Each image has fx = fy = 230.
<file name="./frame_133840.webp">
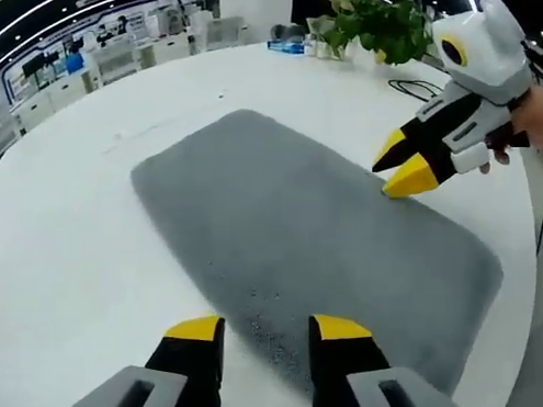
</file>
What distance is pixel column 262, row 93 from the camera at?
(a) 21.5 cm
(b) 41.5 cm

(b) 41.5 cm

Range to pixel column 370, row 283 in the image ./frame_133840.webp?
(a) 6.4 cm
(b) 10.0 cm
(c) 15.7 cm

(c) 15.7 cm

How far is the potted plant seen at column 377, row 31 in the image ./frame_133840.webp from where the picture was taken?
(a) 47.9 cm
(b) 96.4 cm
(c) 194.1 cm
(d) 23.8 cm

(a) 47.9 cm

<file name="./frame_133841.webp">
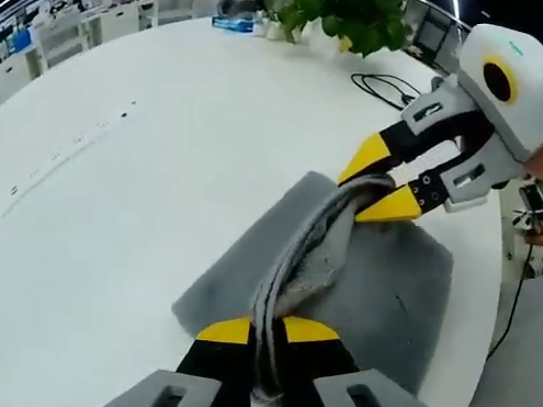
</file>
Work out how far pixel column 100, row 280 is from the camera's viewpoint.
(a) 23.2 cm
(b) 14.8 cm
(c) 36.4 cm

(b) 14.8 cm

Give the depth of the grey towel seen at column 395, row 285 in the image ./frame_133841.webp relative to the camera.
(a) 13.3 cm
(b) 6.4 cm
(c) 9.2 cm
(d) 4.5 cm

(a) 13.3 cm

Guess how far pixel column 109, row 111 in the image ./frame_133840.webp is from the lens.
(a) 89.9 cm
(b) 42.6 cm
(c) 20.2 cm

(b) 42.6 cm

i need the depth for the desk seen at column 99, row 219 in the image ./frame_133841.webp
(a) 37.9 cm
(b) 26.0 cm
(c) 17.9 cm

(c) 17.9 cm

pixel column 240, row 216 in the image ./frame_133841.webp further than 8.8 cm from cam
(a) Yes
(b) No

(a) Yes

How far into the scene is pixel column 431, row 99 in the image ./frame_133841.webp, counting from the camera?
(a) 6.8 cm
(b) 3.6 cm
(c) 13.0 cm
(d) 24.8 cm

(c) 13.0 cm

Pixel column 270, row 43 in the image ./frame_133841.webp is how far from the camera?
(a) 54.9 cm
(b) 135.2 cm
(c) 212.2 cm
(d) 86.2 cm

(a) 54.9 cm

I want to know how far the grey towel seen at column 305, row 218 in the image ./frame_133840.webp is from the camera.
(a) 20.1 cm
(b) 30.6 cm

(a) 20.1 cm

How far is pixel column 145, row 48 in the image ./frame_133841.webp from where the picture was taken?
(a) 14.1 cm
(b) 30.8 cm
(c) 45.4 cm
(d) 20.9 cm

(c) 45.4 cm

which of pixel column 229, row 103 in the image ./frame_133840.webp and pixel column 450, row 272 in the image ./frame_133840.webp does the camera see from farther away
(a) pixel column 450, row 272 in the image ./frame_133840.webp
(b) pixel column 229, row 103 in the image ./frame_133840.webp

(b) pixel column 229, row 103 in the image ./frame_133840.webp

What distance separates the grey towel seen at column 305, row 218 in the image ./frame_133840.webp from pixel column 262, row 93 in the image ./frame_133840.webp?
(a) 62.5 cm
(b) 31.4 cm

(b) 31.4 cm

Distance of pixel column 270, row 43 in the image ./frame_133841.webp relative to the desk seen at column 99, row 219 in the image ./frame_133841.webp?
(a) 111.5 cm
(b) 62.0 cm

(b) 62.0 cm

